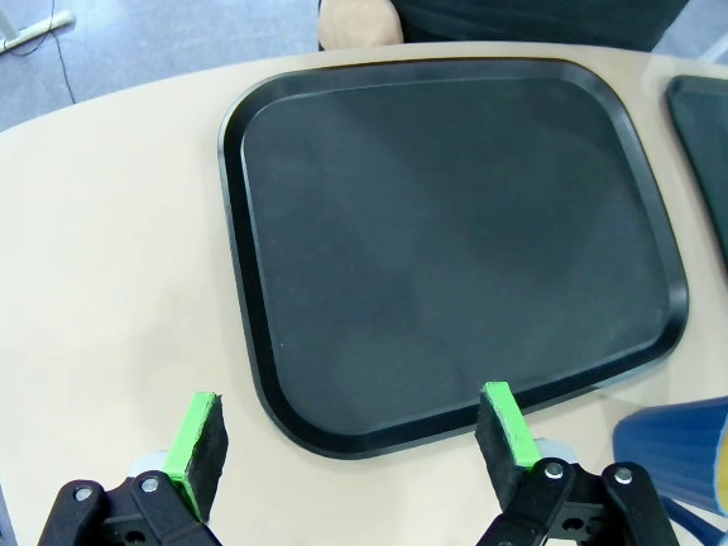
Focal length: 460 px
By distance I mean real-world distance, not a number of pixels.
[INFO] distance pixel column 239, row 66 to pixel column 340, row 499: 32 cm
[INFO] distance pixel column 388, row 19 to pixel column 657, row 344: 39 cm
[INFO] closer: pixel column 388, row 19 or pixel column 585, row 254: Pixel column 585, row 254
